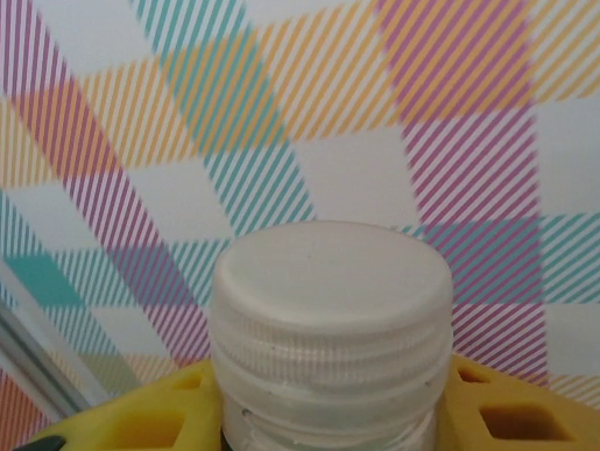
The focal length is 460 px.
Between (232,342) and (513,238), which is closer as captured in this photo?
(232,342)

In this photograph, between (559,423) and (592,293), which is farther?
(592,293)

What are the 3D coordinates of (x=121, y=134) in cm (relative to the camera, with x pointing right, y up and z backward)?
(-15.8, 8.1, -41.1)

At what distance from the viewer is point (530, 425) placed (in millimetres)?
69

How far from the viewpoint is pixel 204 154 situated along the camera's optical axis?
15.54 inches

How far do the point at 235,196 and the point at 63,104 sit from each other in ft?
0.57

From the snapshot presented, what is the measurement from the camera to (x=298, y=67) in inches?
12.72

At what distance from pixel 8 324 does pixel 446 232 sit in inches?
24.43

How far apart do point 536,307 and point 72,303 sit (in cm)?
54.0

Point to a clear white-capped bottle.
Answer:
(331, 303)

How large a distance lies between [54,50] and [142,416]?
400 mm

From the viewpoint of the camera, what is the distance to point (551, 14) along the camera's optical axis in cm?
25.5

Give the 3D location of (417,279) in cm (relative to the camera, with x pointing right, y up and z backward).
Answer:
(1.8, -0.8, -7.1)

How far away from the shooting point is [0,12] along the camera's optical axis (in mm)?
379

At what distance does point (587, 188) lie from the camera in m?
0.30

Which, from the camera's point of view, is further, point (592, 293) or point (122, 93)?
point (122, 93)

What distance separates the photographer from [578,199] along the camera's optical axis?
312 millimetres

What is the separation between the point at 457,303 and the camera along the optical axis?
40.0cm
